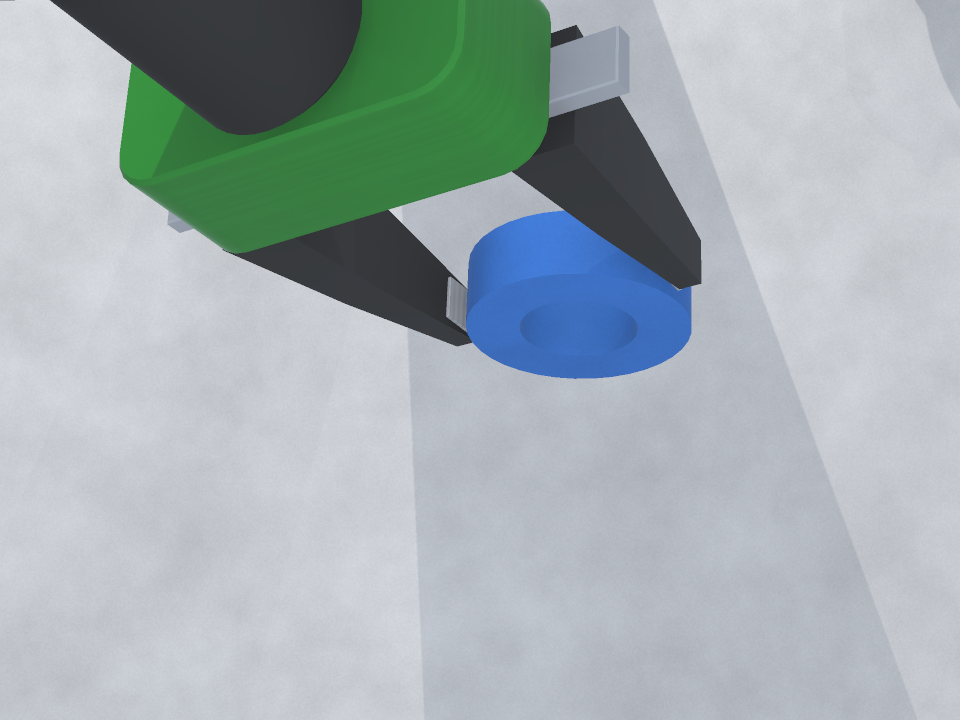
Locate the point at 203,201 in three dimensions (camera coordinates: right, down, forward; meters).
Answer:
(-0.064, -0.037, 0.497)

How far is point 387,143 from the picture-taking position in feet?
1.550

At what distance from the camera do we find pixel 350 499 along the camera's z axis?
0.915m

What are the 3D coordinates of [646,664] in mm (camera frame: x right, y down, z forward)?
(70, 129, 906)

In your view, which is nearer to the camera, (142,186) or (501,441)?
(142,186)

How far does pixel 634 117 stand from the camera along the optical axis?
36.82 inches

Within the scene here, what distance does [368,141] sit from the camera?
1.548 feet

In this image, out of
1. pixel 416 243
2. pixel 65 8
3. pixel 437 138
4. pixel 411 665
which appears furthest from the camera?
pixel 411 665

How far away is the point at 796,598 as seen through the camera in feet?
2.984

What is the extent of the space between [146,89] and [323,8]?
66mm

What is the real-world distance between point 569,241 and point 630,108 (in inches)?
15.33

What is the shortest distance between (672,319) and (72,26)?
455 mm

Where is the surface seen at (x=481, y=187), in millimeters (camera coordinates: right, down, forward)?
(1, -75, 932)

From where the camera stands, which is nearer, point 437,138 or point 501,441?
point 437,138

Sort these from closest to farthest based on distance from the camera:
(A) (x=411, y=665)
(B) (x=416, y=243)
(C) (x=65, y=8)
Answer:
(C) (x=65, y=8) < (B) (x=416, y=243) < (A) (x=411, y=665)

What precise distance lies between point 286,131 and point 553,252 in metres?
0.106

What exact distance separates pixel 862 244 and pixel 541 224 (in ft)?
1.301

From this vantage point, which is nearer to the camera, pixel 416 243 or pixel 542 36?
pixel 542 36

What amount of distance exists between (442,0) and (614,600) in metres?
0.487

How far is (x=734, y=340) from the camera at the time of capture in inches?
36.34

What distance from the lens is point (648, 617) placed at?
2.981ft

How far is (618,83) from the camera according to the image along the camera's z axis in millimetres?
478

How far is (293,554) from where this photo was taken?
0.912m
